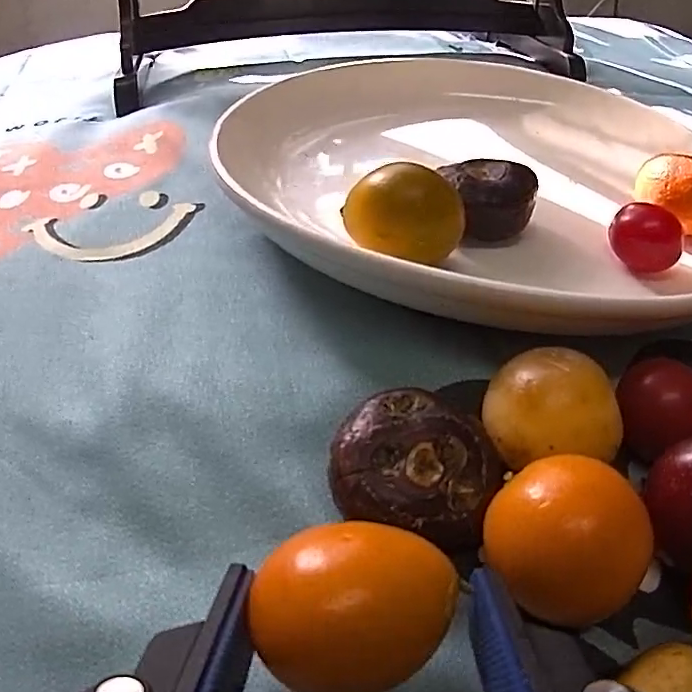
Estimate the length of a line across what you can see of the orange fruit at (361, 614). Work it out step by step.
True size ~ 3.7 cm
Edges: (251, 587), (444, 636)
Size in pixels = sqrt((444 - 251)**2 + (636 - 587)**2) = 199 px
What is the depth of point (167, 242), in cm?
23.6
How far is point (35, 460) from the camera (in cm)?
15.9
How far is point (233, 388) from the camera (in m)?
0.181
